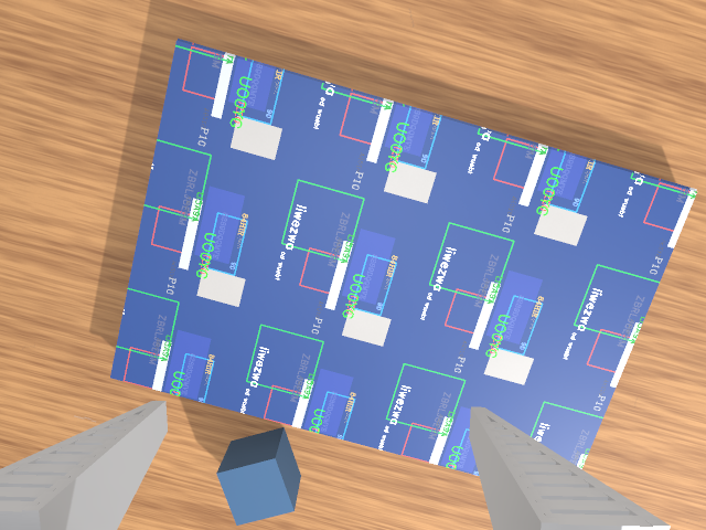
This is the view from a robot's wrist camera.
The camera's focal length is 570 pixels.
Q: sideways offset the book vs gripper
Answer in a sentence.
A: The TCP must translate sideways to align with the book, by 21 millimeters right.
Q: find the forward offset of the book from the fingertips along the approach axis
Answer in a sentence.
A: Only counting the approach direction, the book is forward of the fingertip plane by 116 millimeters.
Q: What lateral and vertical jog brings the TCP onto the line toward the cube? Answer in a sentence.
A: Pointing the fingers straight at the cube calls for a shift of 37 millimeters left and 85 millimeters down.
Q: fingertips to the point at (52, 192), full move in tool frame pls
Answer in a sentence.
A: To touch the point at (52, 192), the robot must shift its gripper 137 millimeters left, 47 millimeters up and 133 millimeters forward.
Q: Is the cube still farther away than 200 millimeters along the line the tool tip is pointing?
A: no
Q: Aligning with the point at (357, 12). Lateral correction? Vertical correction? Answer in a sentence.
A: To face the point at (357, 12) head-on, the hand should translate 9 millimeters right and 126 millimeters up.
